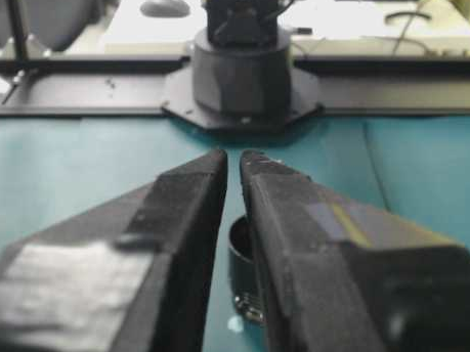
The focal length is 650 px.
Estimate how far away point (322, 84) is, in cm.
94.5
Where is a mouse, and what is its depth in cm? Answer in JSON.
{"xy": [166, 5], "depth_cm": 131.3}
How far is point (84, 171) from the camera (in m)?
0.724
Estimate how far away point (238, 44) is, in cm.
73.4
